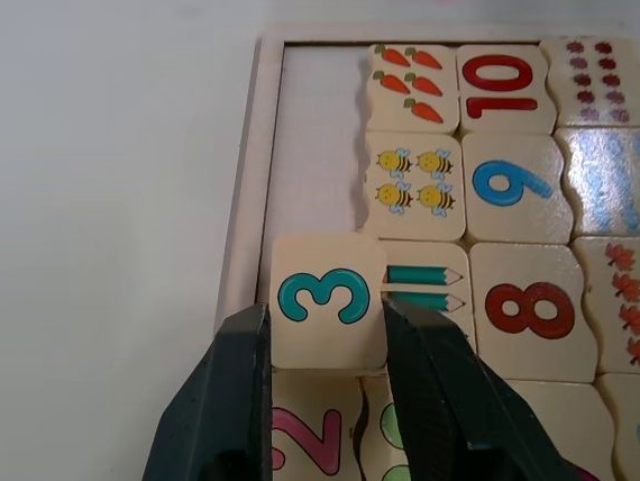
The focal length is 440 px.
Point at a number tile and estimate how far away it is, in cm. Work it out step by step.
Pixel: (503, 93)
Opposite edges: (459, 89), (545, 89)
Span in the image = 545 − 459 = 86 px
Real span ≈ 2.6 cm
Depth = focal length × real span ÷ span in the image = 440 × 2.6 ÷ 86 = 13.3 cm
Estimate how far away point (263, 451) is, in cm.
6.5
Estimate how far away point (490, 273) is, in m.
0.114
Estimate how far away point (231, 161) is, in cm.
13.7
